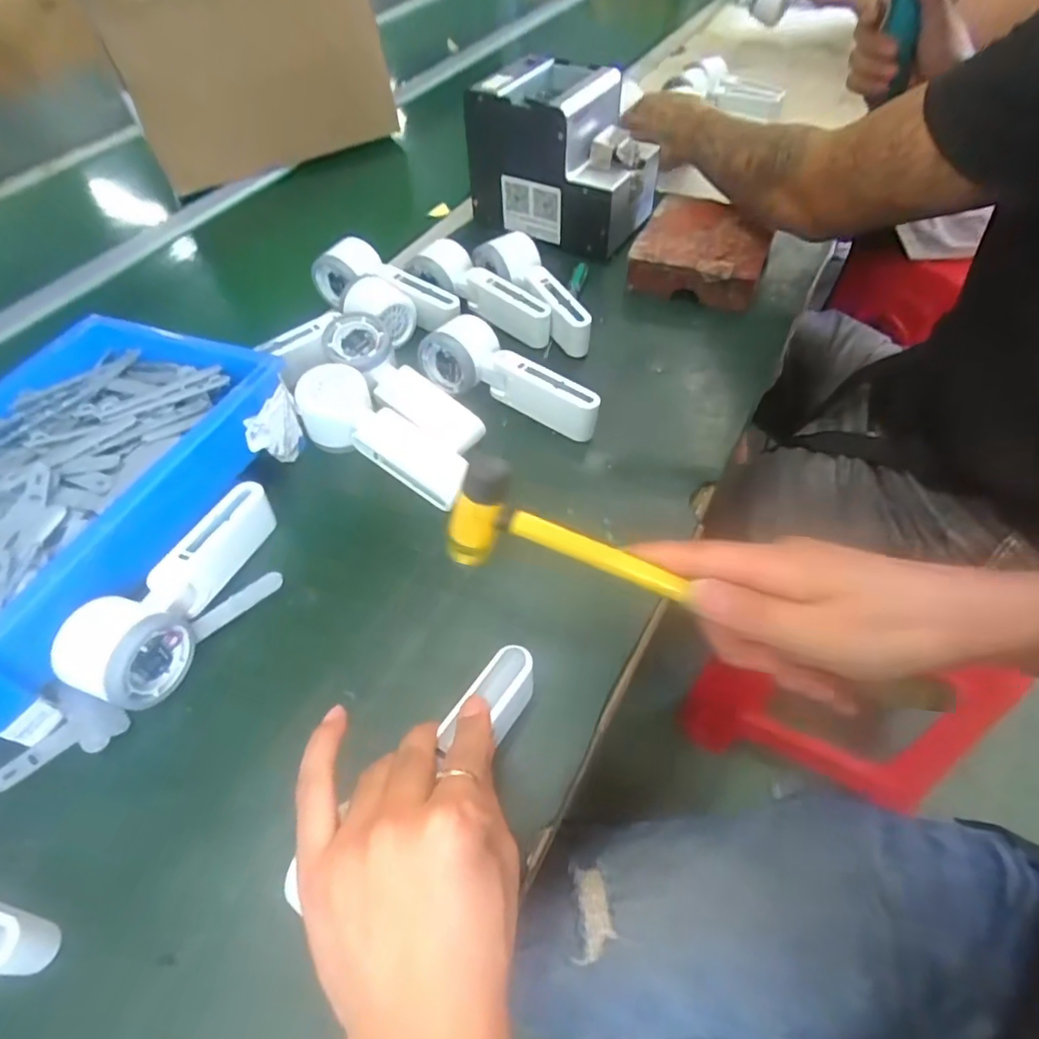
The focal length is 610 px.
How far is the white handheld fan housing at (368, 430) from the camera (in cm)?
50.4
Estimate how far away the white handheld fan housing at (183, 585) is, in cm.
41.4
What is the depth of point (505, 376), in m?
0.50
